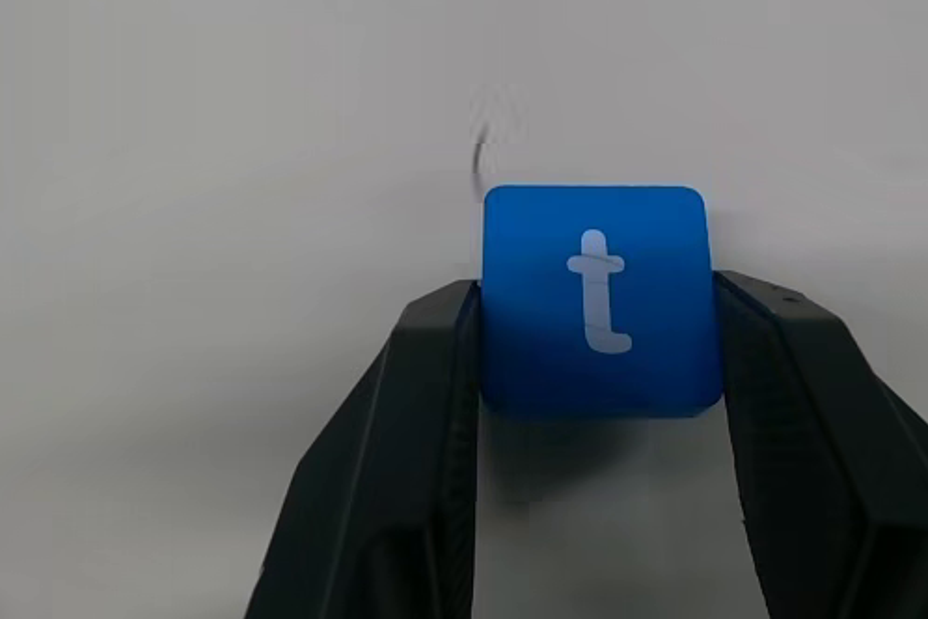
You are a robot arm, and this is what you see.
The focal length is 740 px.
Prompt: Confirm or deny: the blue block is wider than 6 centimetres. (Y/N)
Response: N

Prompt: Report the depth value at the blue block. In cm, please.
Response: The range from the camera to the blue block is 9.4 centimetres.

